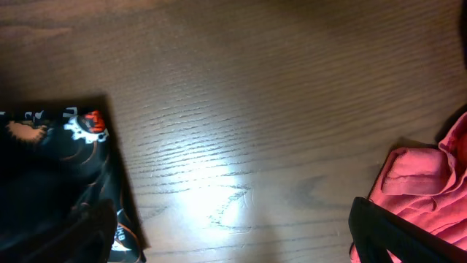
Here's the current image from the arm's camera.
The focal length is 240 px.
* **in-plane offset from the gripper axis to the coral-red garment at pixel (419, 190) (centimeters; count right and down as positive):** [18, 7]
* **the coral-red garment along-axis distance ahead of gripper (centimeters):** 11
